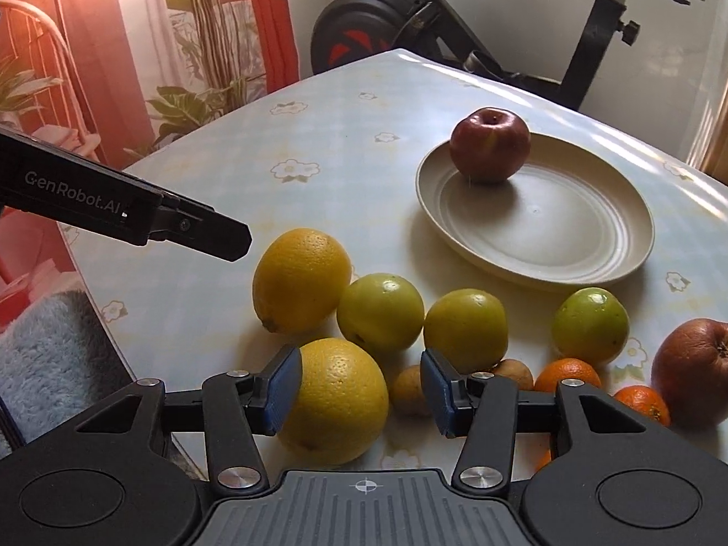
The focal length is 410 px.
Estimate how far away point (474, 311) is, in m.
0.20
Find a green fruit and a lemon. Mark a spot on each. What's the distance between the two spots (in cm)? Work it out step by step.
Green fruit: at (381, 309), depth ~ 20.8 cm
Lemon: at (304, 271), depth ~ 21.8 cm
Difference in the image plane ~ 4.4 cm
Depth difference = 21.8 - 20.8 = 1.0 cm
Total distance = sqrt(difference in the image plane**2 + depth difference**2) = sqrt(4.4**2 + 1.0**2) = 4.5 cm
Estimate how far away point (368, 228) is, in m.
0.31
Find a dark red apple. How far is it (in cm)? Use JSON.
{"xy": [491, 142], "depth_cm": 30.0}
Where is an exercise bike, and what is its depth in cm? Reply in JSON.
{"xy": [394, 7], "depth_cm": 90.3}
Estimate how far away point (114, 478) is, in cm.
5.1
